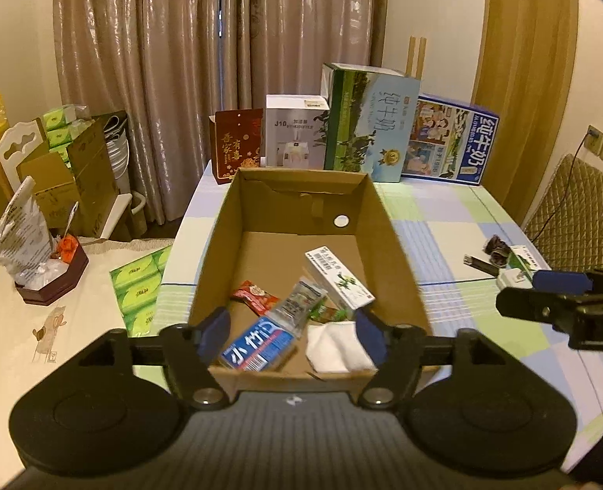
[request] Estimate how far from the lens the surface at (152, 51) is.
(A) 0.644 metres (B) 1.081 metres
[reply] B
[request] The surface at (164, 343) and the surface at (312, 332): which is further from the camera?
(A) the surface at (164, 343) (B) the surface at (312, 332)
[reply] B
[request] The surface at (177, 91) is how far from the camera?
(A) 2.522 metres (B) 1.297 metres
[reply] B
